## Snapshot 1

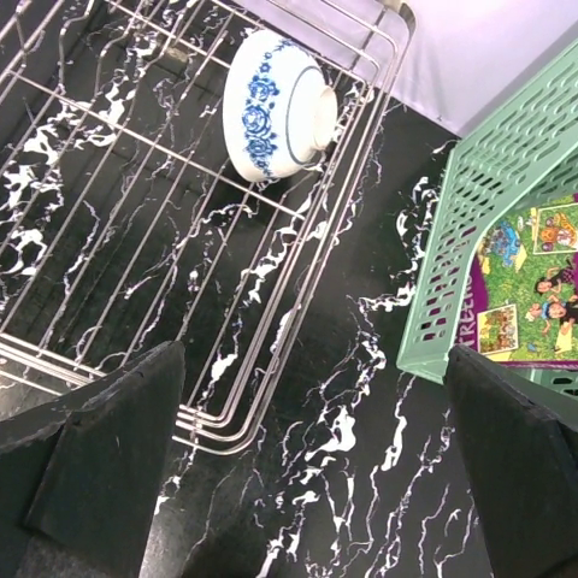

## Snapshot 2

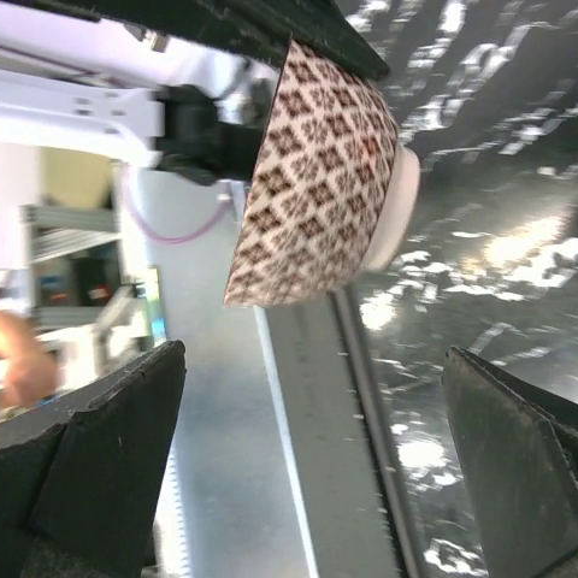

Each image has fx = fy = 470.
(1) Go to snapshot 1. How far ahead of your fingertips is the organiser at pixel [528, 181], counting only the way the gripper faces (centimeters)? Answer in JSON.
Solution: {"estimate_cm": 21.7}
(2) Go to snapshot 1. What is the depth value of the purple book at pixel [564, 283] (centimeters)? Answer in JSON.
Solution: {"estimate_cm": 35.4}
